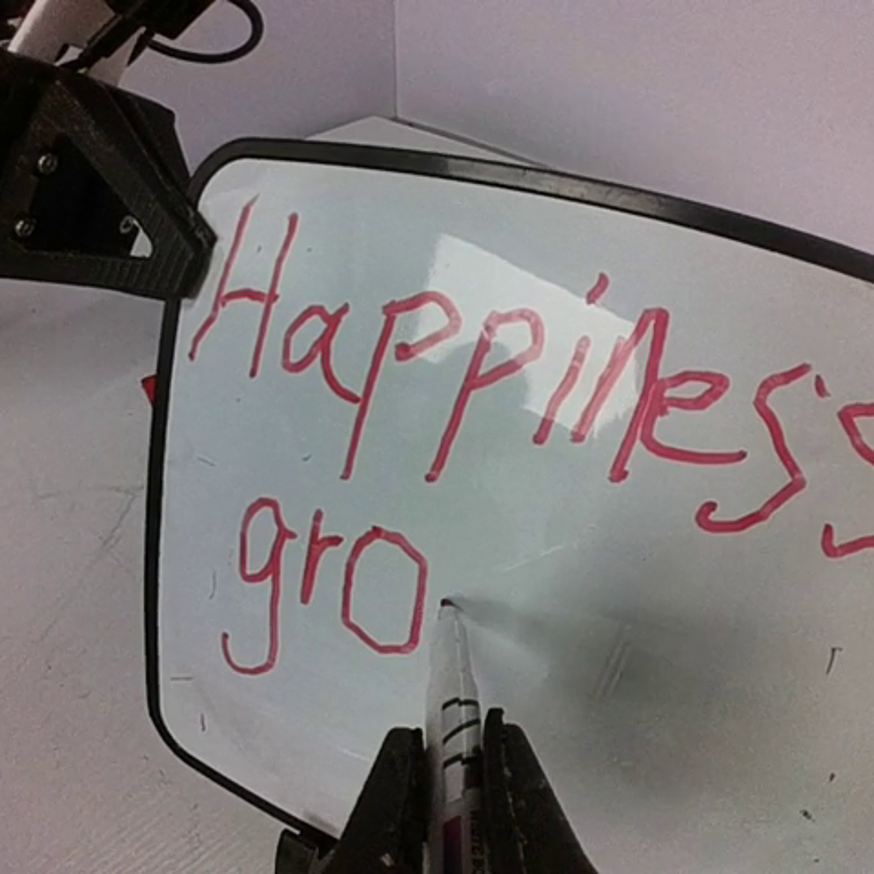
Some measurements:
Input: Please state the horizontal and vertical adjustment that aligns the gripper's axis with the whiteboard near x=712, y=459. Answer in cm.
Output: Shift 5.1 cm right and 3.0 cm up.
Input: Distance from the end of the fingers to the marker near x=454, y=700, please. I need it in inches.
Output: Estimated at 0.4 in.
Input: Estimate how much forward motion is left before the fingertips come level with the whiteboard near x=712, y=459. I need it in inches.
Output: It's 1.8 in.
